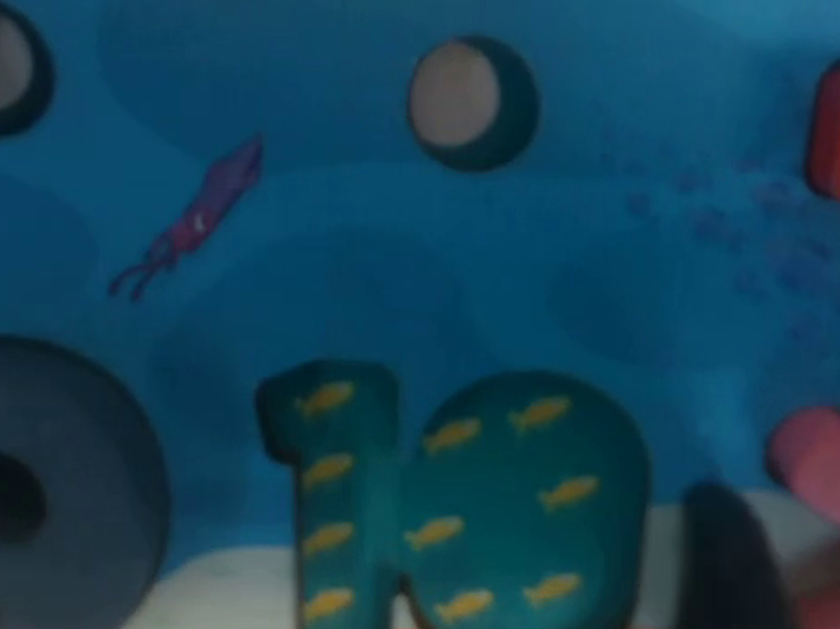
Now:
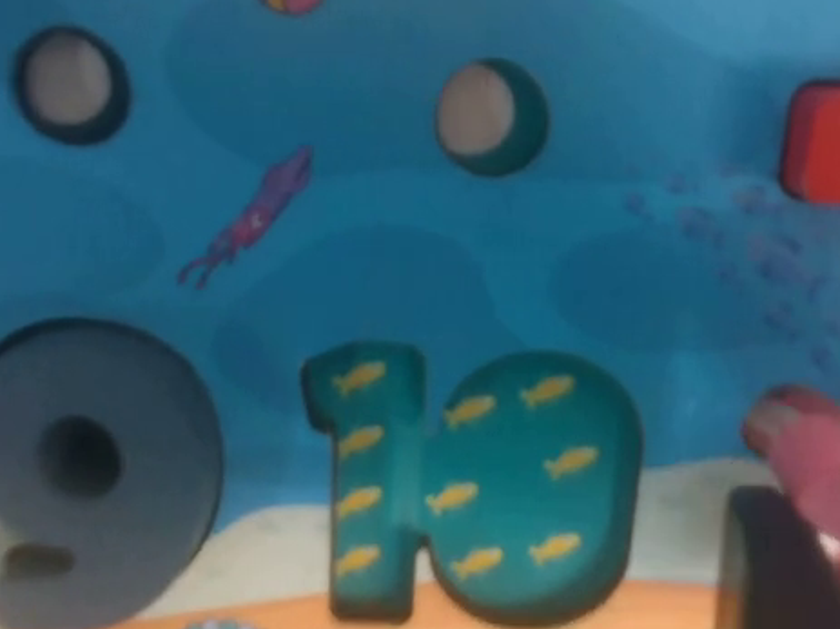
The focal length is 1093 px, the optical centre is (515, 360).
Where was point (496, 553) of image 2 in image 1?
[484, 595]
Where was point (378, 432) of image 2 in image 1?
[347, 460]
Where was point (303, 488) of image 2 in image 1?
[262, 526]
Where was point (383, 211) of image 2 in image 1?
[348, 212]
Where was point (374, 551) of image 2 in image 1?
[346, 595]
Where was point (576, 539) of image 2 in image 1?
[575, 579]
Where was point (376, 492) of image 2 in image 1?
[347, 527]
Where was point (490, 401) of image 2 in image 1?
[475, 425]
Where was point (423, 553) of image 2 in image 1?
[401, 599]
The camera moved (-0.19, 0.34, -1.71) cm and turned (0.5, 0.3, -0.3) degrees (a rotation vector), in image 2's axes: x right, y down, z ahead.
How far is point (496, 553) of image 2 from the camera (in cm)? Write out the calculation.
Match in image 1: (484, 595)
Lens distortion: small
Without the rotation = (484, 595) rotated by (-0.5, -0.3, 0.3) degrees = (477, 605)
Disparity in y = 605 - 553 = 52 px
Pixels from centre = 605 - 360 = 245 px
Depth = (focal length * move down - pixels from centre * move ahead) / disparity = (1093 * 0.34 - 245 * (-1.71)) / 52 = (371.62 - (-418.95)) / 52 = 790.57 / 52 = 15.2 cm
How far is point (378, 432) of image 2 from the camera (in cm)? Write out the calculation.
Match in image 1: (347, 460)
Lens distortion: small
Without the rotation = (347, 460) rotated by (-0.5, -0.3, 0.3) degrees = (340, 469)
Disparity in x = 340 - 378 = -38 px
Pixels from centre = 340 - 515 = -175 px
Depth = (focal length * move right - pixels from centre * move ahead) / disparity = (1093 * (-0.19) - (-175) * (-1.71)) / (-38) = (-207.67 - 299.25) / (-38) = -506.92 / (-38) = 13.3 cm
